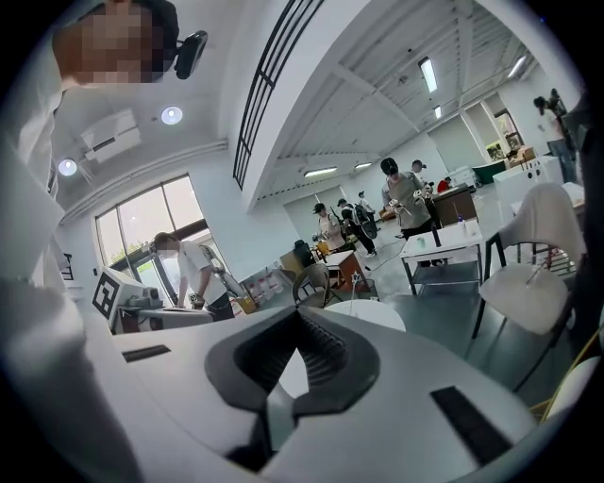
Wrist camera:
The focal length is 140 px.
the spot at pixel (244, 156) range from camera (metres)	3.07
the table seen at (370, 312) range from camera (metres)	0.53
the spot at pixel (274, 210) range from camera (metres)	4.69
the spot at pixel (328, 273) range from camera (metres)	1.38
